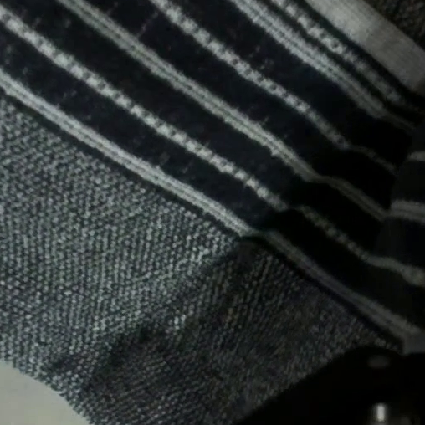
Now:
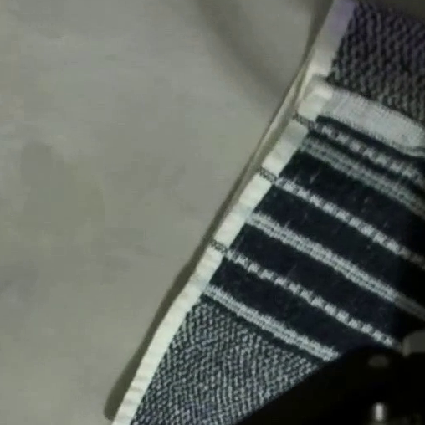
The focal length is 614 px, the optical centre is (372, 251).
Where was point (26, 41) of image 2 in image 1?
out of view
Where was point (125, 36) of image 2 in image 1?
out of view
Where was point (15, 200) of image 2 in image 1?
out of view
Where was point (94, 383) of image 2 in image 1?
out of view
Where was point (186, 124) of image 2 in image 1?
out of view
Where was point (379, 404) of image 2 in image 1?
on the gripper
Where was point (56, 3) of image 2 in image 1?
out of view
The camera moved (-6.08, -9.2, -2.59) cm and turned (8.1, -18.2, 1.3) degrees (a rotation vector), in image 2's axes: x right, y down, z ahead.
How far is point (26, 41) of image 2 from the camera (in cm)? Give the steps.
Match in image 1: out of view, so can't triangulate
Depth by eye ≈ 23.4 cm
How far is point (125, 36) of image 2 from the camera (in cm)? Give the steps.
Match in image 1: out of view, so can't triangulate
Depth by eye ≈ 23.1 cm
